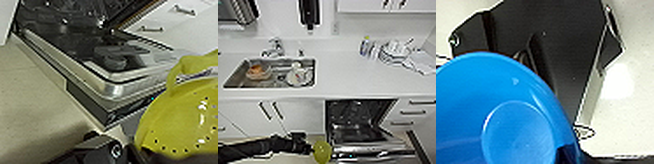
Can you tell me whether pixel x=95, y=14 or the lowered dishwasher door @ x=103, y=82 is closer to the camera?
The lowered dishwasher door @ x=103, y=82
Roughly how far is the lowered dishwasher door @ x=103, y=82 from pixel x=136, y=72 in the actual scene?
90 millimetres
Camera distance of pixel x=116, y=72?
335 millimetres
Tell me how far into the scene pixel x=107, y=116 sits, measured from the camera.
292 millimetres
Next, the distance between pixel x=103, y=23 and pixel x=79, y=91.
752 millimetres
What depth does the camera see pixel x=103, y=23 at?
987 millimetres
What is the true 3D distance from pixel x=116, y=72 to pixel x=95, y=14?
744 millimetres
